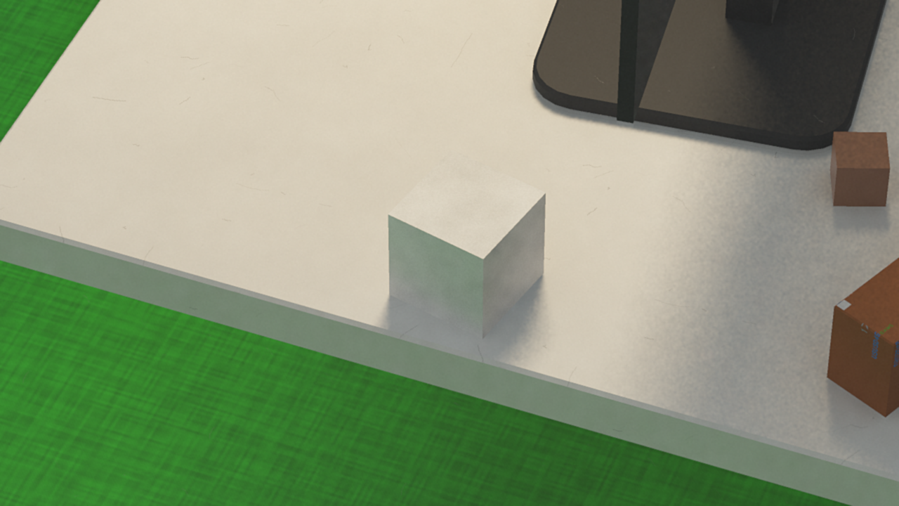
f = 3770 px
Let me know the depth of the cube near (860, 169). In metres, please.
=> ~1.9 meters
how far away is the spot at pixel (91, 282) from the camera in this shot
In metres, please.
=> ~1.9 meters
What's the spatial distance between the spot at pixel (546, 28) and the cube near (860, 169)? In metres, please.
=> ~0.2 meters
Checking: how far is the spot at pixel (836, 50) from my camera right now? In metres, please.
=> ~2.0 meters
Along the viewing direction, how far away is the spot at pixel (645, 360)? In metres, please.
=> ~1.8 meters
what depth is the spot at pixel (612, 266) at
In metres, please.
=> ~1.9 meters
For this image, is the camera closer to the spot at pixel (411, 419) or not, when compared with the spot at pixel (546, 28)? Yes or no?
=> No
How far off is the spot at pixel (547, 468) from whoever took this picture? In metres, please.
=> ~3.0 meters
